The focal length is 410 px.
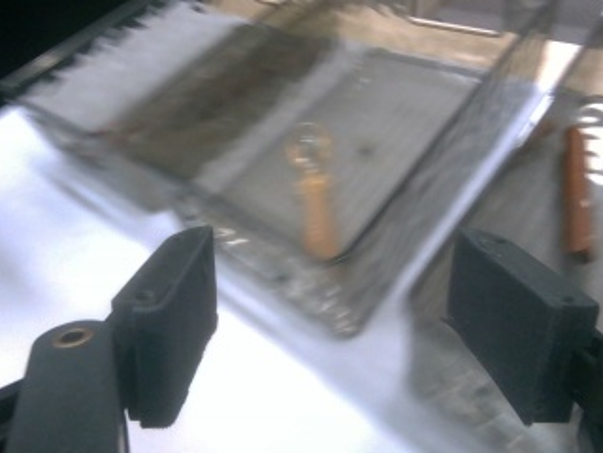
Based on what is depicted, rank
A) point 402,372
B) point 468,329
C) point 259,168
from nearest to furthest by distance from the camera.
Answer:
point 468,329
point 402,372
point 259,168

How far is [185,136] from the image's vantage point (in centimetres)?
35.0

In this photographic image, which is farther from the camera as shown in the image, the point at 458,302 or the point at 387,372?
the point at 387,372

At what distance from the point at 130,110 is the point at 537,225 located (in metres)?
0.378

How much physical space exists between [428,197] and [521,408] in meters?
0.153

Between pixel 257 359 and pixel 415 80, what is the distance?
0.866 ft

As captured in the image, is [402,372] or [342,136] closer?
[402,372]

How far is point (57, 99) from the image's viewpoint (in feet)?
1.204

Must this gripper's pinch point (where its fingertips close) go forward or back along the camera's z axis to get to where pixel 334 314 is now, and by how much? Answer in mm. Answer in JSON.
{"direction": "forward", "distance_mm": 90}

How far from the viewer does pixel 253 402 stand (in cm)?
20.9

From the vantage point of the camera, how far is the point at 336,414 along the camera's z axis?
19.8 cm

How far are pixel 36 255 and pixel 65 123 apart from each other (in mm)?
107

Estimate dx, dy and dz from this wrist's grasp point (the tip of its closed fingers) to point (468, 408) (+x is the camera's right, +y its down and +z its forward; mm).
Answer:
(62, 69, 57)

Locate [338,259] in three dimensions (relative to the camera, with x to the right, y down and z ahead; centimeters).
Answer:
(1.5, 1.3, 16.3)

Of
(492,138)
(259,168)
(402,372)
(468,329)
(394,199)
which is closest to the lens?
(468,329)

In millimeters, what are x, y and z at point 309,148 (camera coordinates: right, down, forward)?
(7, -61, 319)

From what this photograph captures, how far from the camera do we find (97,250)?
297mm

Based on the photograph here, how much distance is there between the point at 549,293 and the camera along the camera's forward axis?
0.071 m

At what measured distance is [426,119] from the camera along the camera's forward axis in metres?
0.316

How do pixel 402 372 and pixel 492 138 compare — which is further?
pixel 492 138

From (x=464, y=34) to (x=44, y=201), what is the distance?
1.233 feet

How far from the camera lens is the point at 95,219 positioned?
0.318 meters

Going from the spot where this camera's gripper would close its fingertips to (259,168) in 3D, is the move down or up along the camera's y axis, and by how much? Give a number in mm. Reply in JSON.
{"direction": "up", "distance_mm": 51}

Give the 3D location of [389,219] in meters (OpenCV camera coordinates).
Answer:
(0.039, -0.003, 0.183)

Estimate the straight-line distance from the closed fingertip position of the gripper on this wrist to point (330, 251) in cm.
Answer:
14.4

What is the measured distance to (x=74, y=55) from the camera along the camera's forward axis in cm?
36.6

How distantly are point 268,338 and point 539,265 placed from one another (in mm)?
172
